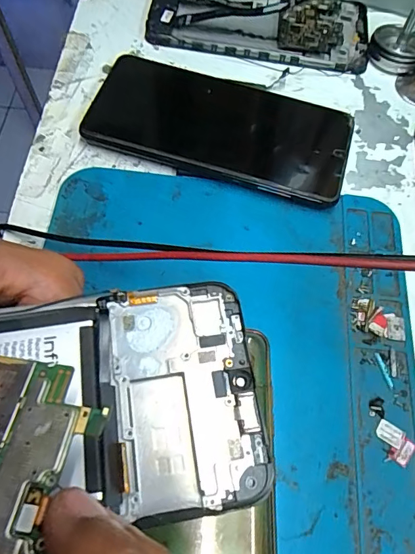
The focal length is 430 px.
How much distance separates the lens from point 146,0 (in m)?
0.327

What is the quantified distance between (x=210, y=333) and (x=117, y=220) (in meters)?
0.121

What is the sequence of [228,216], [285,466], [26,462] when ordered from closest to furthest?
1. [26,462]
2. [285,466]
3. [228,216]

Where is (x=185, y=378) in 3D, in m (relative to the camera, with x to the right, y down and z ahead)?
(-0.007, 0.033, 0.140)

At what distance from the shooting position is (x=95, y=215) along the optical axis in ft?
0.798

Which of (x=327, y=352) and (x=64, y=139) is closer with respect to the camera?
(x=327, y=352)

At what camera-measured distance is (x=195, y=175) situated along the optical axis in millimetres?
254

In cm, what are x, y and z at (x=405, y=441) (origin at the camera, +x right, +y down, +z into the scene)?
(9.3, 7.7, 19.9)

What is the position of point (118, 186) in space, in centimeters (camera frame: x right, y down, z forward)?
(-5.2, -5.3, 25.2)

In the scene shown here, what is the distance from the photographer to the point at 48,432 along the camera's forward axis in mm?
102

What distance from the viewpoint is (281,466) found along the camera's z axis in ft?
0.631

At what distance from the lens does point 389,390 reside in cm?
20.9

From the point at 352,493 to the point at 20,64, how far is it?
132.6 cm

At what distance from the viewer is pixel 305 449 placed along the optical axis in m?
0.196

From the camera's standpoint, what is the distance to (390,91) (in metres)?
0.299

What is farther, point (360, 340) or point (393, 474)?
point (360, 340)

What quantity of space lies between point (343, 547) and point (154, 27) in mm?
330

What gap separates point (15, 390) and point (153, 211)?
0.155m

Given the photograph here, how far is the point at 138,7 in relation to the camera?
0.324m

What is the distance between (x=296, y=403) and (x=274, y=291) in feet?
0.187

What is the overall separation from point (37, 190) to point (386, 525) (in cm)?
24.7

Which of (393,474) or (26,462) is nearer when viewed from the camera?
(26,462)

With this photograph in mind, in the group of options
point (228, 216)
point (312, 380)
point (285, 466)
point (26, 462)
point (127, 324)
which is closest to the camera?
point (26, 462)
